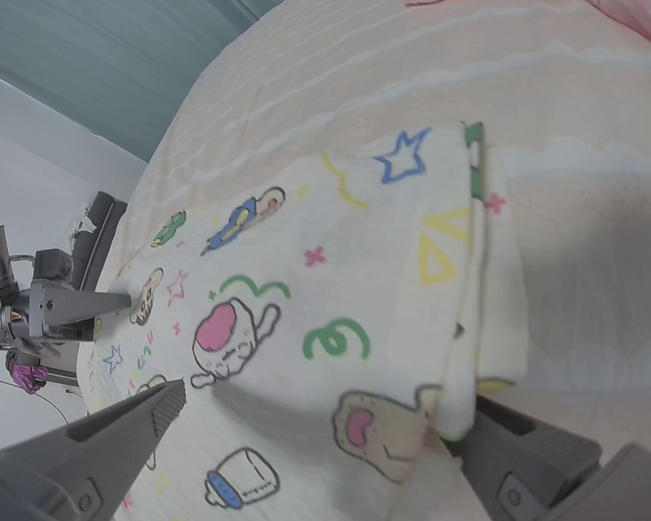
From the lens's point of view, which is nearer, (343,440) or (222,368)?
(343,440)

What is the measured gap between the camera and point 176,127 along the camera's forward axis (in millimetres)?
591

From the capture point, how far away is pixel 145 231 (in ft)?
1.110

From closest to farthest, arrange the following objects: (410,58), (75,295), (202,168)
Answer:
(75,295) < (410,58) < (202,168)

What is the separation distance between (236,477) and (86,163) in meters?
2.401

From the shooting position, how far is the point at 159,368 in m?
0.108

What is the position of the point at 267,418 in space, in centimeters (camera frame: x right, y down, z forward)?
(-2.0, 5.8, 7.6)

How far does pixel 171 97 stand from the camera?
3.972ft

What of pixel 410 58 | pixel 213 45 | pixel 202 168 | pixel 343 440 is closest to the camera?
pixel 343 440

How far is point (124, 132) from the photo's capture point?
4.553 ft

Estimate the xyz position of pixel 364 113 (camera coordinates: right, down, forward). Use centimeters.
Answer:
(2.8, -9.7, 14.6)

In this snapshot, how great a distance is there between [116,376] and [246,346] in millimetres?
133

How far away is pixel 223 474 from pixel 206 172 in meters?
0.293

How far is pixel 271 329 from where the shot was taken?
3.30 inches

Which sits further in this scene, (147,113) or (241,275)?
(147,113)

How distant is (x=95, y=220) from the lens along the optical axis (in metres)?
1.382

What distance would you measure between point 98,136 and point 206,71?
1.499m

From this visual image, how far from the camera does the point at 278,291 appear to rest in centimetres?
8.6

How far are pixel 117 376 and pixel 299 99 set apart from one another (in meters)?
0.283

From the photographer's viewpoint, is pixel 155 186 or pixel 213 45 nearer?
pixel 155 186

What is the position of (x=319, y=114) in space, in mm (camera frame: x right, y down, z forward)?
(-2, -116, 175)

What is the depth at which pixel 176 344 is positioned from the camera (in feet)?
0.352

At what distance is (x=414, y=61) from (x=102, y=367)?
0.336m
